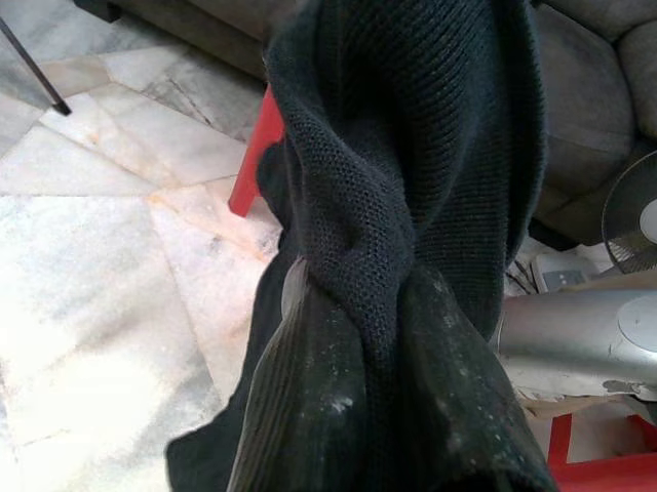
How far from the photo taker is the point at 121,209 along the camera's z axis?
88.5cm

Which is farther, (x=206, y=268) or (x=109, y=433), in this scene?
(x=206, y=268)

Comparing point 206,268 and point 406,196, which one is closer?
point 406,196

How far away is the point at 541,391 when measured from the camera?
0.340 metres

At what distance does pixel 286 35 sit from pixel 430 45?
0.099 ft

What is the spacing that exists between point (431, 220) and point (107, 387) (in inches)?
30.81

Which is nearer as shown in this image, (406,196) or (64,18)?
(406,196)

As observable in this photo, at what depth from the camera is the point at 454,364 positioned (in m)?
0.058

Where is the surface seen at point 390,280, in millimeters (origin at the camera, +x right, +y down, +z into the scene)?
(9, 6, 67)

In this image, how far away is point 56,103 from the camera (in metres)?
0.940

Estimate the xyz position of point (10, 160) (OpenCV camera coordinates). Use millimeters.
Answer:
(-673, -179, 863)

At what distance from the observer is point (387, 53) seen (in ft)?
0.236

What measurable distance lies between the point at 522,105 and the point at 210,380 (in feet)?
2.602

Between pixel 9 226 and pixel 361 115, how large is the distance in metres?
0.950

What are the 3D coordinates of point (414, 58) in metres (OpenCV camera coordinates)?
(0.014, -0.032, 0.071)

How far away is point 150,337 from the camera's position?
2.551 ft

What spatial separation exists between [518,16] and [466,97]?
0.017 metres

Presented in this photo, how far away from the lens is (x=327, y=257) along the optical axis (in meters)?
0.070

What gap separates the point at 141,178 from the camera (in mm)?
940

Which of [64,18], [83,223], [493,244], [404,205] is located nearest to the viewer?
[404,205]

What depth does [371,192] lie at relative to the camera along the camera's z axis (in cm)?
7.0

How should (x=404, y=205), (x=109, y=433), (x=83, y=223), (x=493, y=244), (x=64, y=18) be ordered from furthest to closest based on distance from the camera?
1. (x=64, y=18)
2. (x=83, y=223)
3. (x=109, y=433)
4. (x=493, y=244)
5. (x=404, y=205)

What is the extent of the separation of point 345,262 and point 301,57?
0.044m
